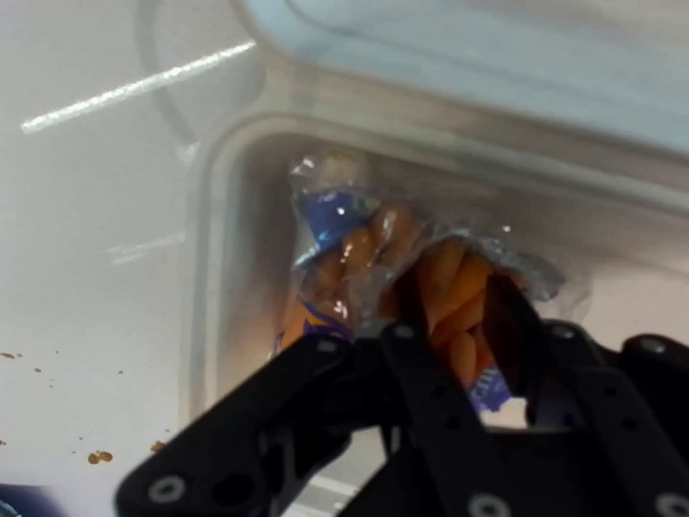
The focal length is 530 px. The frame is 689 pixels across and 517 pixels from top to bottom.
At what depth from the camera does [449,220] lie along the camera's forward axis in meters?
0.164

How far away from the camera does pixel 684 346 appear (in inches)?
4.61

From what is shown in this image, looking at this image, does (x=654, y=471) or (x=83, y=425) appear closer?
(x=654, y=471)

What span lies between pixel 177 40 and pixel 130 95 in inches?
1.08

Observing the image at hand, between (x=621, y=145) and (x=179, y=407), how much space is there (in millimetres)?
226

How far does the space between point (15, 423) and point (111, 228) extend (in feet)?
0.554

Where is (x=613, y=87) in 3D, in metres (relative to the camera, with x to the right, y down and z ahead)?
(0.075, -0.048, 0.146)

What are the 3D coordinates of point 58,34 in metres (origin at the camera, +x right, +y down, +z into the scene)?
(-0.093, -0.073, 0.174)

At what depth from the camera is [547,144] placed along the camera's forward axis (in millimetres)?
158

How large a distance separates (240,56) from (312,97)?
0.083 ft

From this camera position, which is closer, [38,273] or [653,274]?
[653,274]

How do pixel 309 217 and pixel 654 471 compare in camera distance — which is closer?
pixel 654 471

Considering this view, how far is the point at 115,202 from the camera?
0.674ft

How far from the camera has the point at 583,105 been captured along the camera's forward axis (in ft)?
0.492

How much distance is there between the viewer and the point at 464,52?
0.489 ft

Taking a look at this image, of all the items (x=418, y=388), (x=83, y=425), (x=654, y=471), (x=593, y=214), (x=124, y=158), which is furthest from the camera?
(x=83, y=425)

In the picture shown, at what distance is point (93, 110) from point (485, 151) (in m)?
0.135

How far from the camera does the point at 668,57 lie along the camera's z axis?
0.139 m

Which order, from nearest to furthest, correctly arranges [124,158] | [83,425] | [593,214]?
1. [593,214]
2. [124,158]
3. [83,425]

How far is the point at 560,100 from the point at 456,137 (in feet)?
0.103

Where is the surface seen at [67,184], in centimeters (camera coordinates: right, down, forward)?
(-10.7, -2.8, 20.6)

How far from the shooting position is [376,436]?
0.248 meters

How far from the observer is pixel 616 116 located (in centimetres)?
15.0
